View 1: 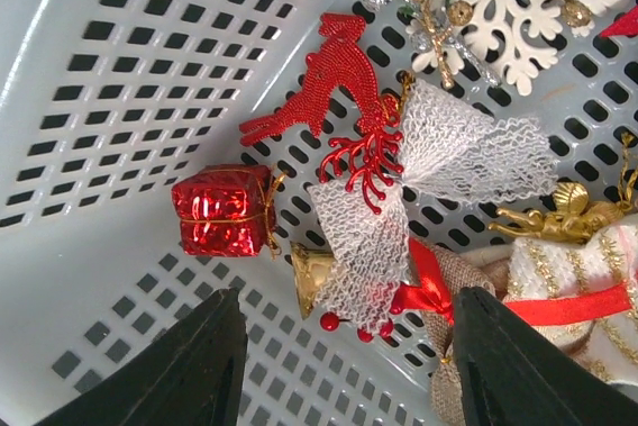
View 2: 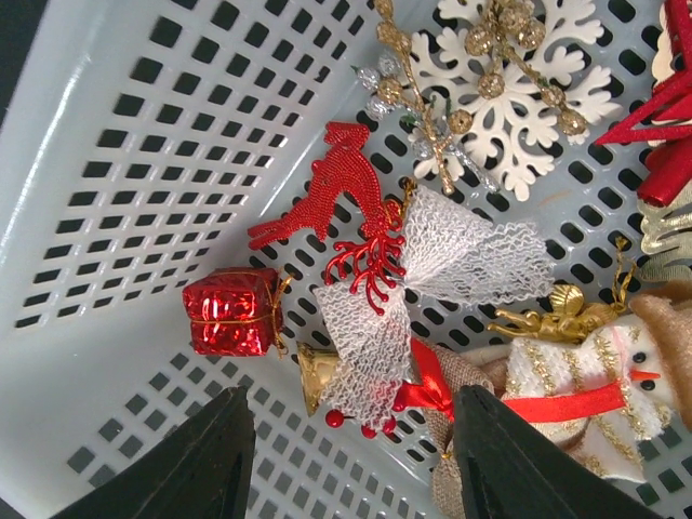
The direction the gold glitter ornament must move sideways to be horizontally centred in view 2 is left.
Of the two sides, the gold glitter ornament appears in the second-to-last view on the right.
